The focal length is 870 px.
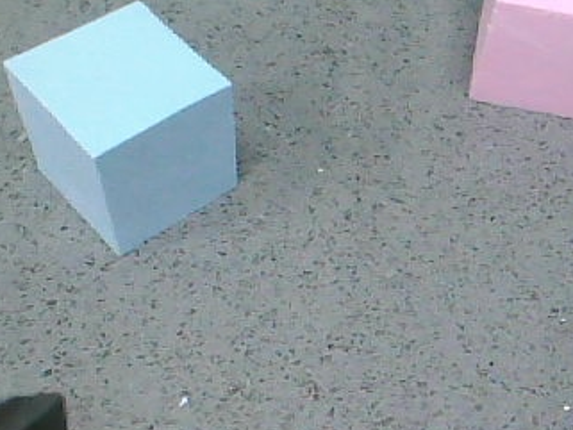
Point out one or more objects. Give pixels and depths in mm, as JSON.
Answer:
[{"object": "blue block", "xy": [124, 125], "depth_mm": 319}]

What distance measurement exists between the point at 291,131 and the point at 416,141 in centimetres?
5.7

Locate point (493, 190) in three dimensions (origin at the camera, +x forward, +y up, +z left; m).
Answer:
(0.382, 0.011, -0.092)

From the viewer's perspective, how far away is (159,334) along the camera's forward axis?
33.6cm

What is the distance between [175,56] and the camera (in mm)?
341

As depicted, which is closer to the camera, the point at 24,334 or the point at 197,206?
the point at 24,334

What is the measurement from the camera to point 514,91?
40.5cm

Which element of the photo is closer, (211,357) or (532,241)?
(211,357)

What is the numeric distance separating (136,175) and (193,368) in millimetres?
75

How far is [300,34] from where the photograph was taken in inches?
17.35

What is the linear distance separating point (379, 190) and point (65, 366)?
0.148 metres

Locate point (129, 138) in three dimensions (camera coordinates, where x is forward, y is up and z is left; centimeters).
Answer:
(31.7, 2.7, 5.5)

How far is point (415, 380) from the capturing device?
0.325 metres

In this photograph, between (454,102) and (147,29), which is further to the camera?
(454,102)

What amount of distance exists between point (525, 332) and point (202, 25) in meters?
0.221

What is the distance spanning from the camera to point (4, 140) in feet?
1.295

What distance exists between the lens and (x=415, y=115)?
16.10 inches

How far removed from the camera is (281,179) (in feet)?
1.261
